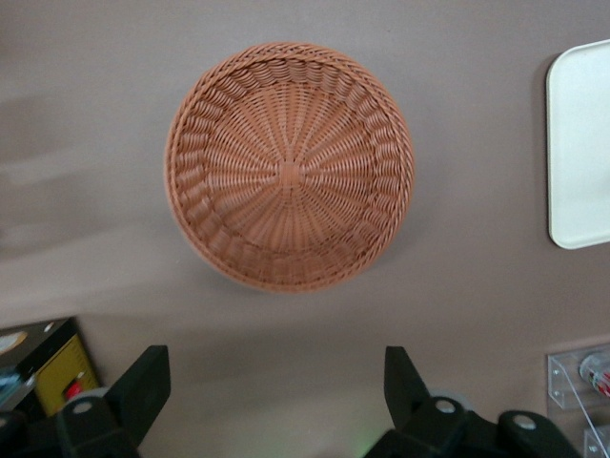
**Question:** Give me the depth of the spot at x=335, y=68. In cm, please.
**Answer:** ~40.8 cm

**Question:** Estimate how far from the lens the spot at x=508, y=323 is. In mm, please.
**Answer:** ~561 mm

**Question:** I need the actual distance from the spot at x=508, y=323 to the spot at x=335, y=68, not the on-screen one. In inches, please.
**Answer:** ~17.7 in

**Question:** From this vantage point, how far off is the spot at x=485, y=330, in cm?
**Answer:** ~56.3 cm

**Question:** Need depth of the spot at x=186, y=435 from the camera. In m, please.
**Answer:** ~0.596 m

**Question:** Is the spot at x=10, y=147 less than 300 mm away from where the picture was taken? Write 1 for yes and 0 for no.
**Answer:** 0

